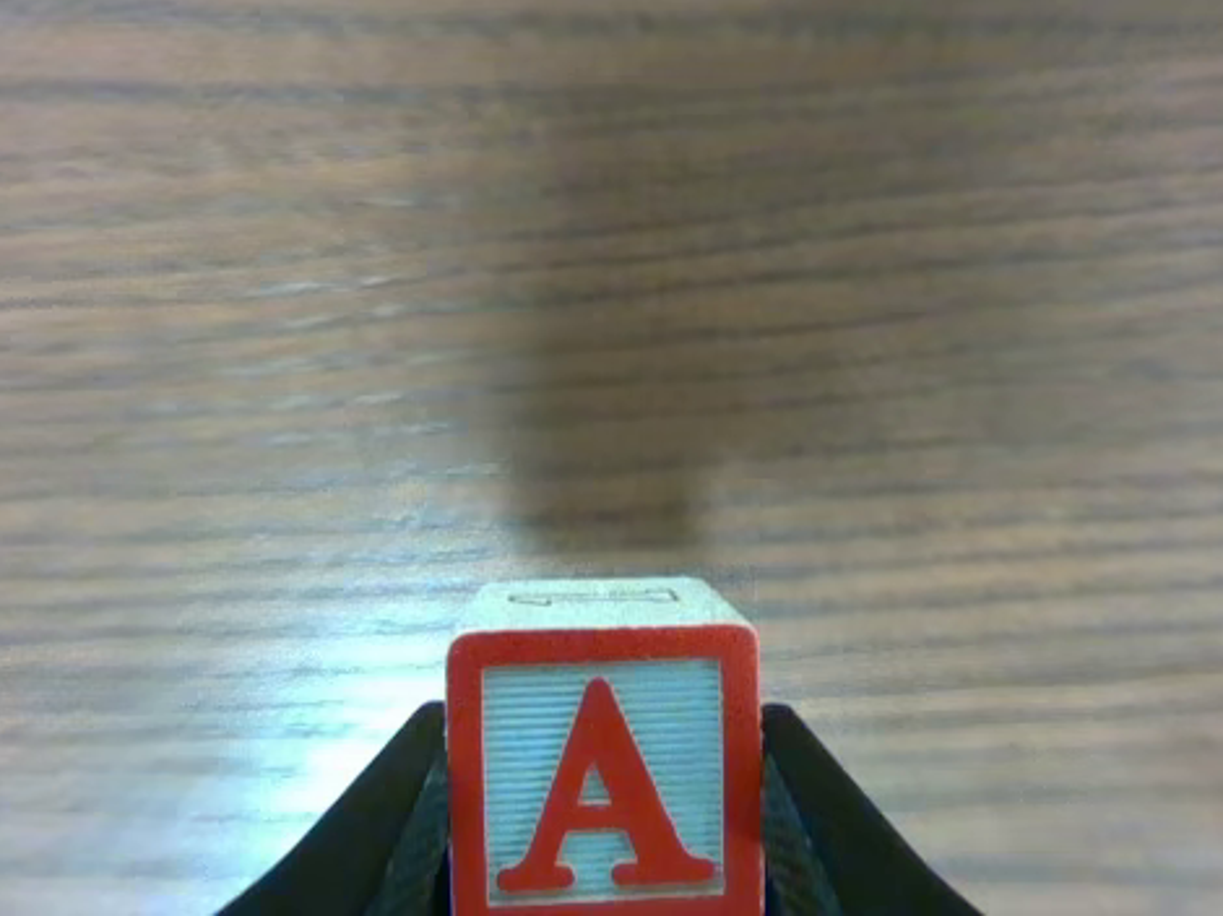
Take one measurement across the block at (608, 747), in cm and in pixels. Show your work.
Actual span ≈ 2.8 cm
Opposite edges: (448, 751), (758, 745)
Apparent span = sqrt((758 - 448)^2 + (751 - 745)^2) = 310 px
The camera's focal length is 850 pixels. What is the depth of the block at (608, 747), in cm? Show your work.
Distance = focal length * actual span / apparent span = 850 * 2.8 / 310 = 7.7 cm
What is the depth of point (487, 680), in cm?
7.7
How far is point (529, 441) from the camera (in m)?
0.136
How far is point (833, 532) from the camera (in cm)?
13.6
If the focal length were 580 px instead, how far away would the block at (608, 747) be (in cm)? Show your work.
Distance = focal length * actual span / apparent span = 580 * 2.8 / 310 = 5.2 cm
